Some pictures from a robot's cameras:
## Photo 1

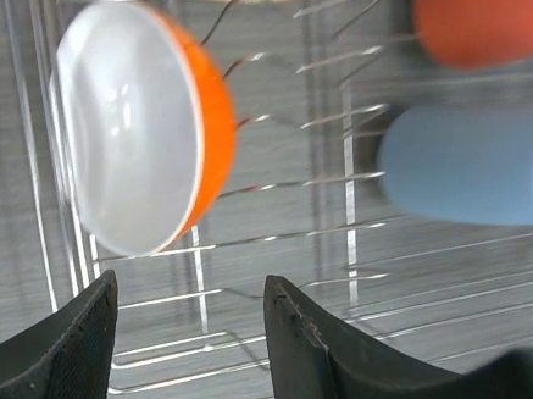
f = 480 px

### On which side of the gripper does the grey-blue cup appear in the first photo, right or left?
Right

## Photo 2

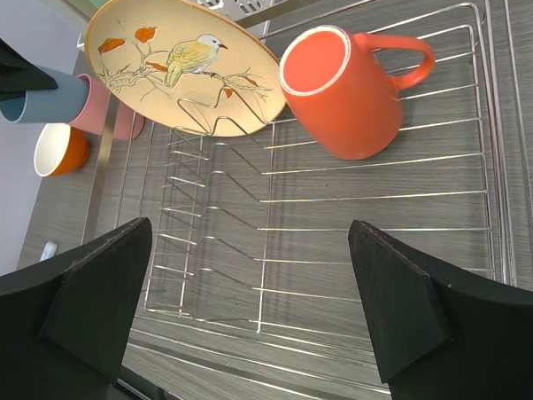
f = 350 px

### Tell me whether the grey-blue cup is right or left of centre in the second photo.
Left

